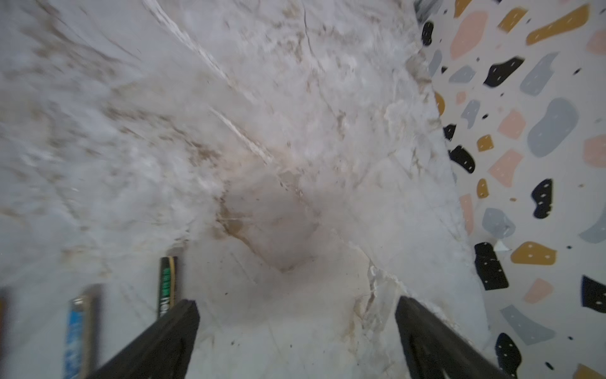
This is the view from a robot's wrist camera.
**Lateral offset direction of the black-and-green battery near [167, 288] relative to the TCP: left or right? Reply in plain English.**
The lateral correction needed for the black-and-green battery near [167, 288] is to the left.

**For this image, determine the depth of the black-and-green battery near [167, 288]. Roughly is fine. Reply in plain English.**
In camera coordinates, the black-and-green battery near [167, 288] has a depth of 5 inches.

